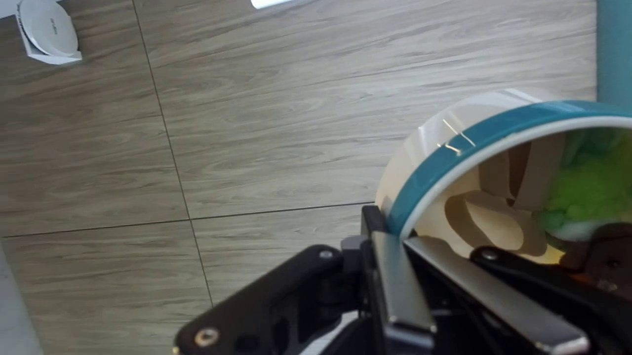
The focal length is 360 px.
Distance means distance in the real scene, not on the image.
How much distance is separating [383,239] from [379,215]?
29 millimetres

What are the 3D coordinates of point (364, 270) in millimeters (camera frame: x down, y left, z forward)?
(30, -15, 117)

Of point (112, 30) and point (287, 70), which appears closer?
point (287, 70)

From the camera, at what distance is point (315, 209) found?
5.128 ft

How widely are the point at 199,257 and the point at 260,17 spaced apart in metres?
1.131

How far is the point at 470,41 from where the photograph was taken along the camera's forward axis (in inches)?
50.56

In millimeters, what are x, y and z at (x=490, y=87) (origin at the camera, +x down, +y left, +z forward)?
(-332, -624, 1307)

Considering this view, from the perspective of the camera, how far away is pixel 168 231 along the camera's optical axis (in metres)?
1.777

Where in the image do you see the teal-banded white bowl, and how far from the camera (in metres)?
(436, 165), 0.127 metres

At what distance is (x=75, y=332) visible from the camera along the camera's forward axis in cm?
211.0

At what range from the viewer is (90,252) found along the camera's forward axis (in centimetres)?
193.0

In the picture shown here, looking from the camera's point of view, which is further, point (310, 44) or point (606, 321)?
point (310, 44)

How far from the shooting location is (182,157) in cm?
166.4

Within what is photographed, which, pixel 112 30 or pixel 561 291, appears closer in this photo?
pixel 561 291

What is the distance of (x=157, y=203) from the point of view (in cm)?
175.4

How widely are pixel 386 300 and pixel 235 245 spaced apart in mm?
1692

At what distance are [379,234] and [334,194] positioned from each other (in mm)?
1395

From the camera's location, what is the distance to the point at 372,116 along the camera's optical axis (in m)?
1.416
